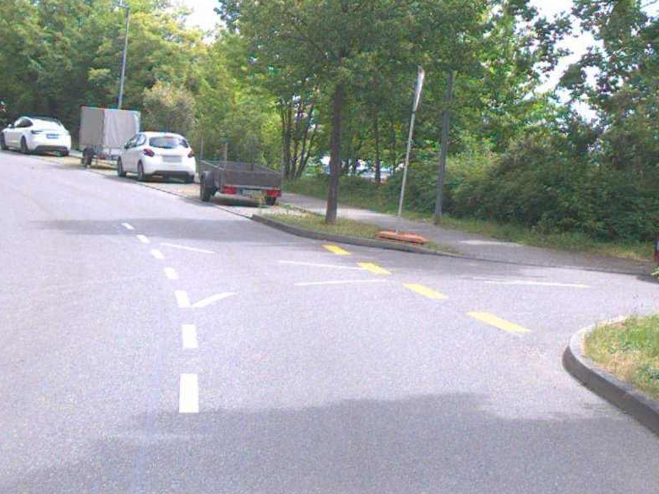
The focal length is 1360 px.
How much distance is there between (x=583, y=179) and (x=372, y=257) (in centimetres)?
624

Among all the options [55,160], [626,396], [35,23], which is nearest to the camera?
[626,396]

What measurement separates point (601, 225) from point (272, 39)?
725cm

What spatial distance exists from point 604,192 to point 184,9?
129ft

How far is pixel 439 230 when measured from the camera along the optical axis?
2746 cm

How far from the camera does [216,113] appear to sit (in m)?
56.0

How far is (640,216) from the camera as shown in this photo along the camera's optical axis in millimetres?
25360

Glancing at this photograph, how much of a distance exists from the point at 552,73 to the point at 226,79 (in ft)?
81.2

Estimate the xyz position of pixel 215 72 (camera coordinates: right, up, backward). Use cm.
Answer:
(-434, 640, -5236)

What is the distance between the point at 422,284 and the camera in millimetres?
17326

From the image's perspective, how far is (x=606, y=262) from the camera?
74.7ft

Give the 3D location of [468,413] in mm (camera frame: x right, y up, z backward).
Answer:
(887, -1012, -8736)

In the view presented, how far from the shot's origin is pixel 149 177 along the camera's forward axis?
42317 mm

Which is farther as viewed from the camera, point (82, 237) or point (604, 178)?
point (604, 178)

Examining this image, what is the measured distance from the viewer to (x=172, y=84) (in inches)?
2175

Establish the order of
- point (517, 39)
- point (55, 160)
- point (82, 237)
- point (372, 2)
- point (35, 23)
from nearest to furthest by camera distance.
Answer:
point (82, 237)
point (372, 2)
point (517, 39)
point (55, 160)
point (35, 23)

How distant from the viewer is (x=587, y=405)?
8.94 meters

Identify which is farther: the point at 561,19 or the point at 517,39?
the point at 517,39

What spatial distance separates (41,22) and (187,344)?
5776 centimetres

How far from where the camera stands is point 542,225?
1035 inches

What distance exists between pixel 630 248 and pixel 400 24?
18.9ft

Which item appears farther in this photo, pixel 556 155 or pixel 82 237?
pixel 556 155

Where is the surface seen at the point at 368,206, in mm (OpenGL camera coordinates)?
(999, 985, -34602)
